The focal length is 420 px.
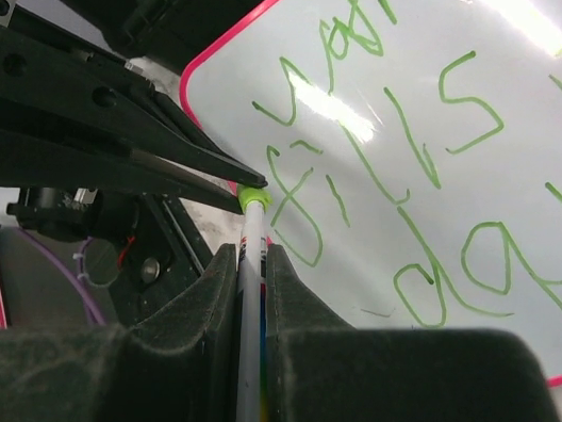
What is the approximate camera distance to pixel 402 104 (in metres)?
0.250

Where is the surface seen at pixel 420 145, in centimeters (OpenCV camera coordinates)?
(8.5, -4.0, 25.3)

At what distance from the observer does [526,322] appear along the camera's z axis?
259 millimetres

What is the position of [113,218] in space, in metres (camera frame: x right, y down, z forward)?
(-0.201, 0.009, 0.497)

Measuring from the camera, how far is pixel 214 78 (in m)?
0.282

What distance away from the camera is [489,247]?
255mm

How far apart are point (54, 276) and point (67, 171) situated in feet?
1.675

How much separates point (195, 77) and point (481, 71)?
181mm

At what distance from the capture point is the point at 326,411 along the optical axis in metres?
0.031

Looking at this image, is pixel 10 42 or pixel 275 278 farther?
pixel 10 42

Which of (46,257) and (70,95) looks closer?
(70,95)

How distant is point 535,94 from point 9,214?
45.3 centimetres

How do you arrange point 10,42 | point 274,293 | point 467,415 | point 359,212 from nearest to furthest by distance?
point 467,415
point 274,293
point 10,42
point 359,212

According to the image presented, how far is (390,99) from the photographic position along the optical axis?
0.251 m

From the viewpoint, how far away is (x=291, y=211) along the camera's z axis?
0.289 m

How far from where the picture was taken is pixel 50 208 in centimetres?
41.6

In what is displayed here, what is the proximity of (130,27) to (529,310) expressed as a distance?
0.442 m

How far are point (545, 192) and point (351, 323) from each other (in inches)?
5.77

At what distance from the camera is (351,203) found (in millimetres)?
275

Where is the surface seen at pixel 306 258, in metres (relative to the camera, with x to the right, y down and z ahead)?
(0.017, 0.033, 0.295)

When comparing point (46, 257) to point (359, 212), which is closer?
point (359, 212)

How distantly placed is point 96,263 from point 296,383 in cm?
58.9

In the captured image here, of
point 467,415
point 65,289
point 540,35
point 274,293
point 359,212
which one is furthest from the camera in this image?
point 65,289
